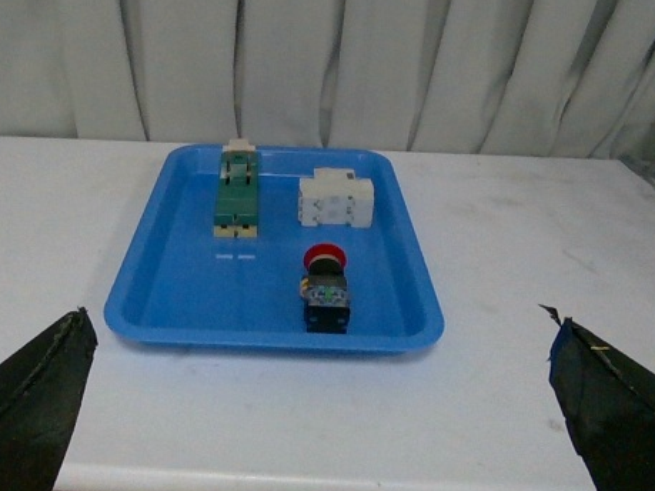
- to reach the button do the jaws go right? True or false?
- true
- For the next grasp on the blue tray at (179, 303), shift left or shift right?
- Left for the blue tray.
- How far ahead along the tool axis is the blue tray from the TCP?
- 11.9 in along the approach axis.
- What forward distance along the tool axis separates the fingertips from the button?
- It's 11.1 in.
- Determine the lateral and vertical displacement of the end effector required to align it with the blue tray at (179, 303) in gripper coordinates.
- It's 3.2 in left and 10.0 in down.
